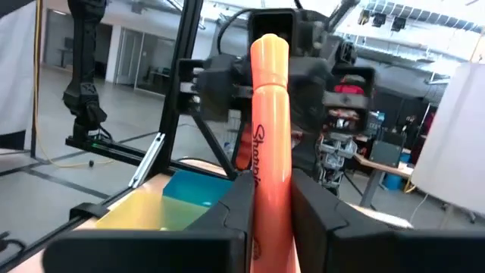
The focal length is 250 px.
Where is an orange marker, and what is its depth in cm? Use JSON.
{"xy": [268, 114], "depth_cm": 10.0}
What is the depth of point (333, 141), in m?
2.11
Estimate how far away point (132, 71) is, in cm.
509.3
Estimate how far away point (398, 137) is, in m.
2.12
